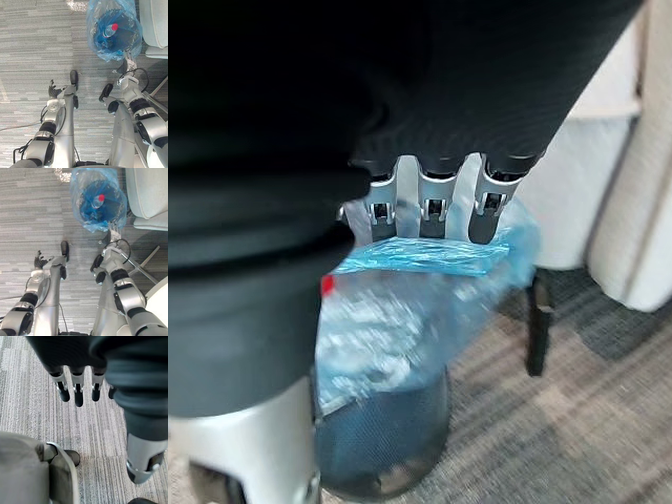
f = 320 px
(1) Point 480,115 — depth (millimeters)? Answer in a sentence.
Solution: The depth at point 480,115 is 67 mm.
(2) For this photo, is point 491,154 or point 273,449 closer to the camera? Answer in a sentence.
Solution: Of point 491,154 and point 273,449, the one in front from the camera's view is point 273,449.
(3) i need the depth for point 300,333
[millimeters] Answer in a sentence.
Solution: Point 300,333 appears at a camera distance of 61 mm.
